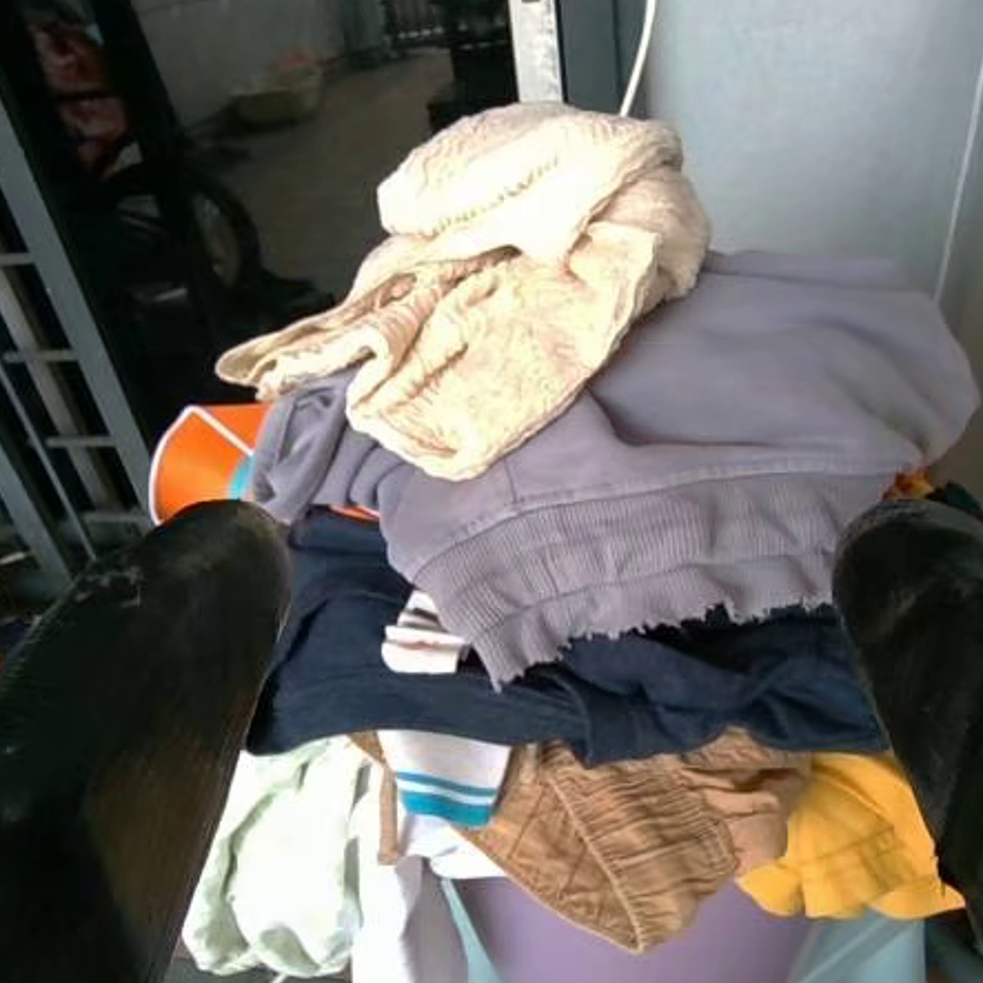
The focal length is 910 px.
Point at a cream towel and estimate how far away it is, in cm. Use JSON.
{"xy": [544, 223], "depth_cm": 36.1}
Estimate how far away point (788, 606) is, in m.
0.345
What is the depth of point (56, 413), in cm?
131.0
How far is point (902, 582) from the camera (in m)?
0.090
